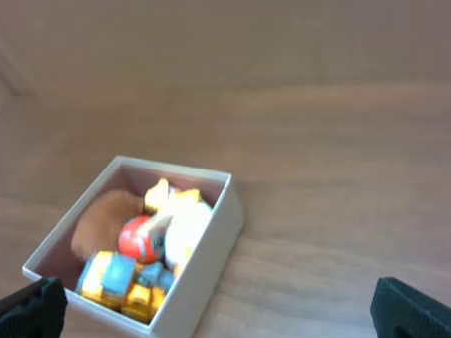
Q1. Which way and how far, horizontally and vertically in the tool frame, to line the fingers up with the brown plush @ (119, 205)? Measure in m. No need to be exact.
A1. 0.13 m left, then 0.14 m down

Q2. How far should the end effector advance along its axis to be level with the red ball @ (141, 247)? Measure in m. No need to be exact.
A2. 0.24 m

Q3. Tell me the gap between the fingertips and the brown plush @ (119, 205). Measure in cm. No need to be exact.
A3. 35 cm

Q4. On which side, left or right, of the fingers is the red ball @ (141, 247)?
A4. left

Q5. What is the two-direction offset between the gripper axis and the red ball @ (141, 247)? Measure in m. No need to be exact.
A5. 0.09 m left, then 0.16 m down

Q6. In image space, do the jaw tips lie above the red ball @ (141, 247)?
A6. no

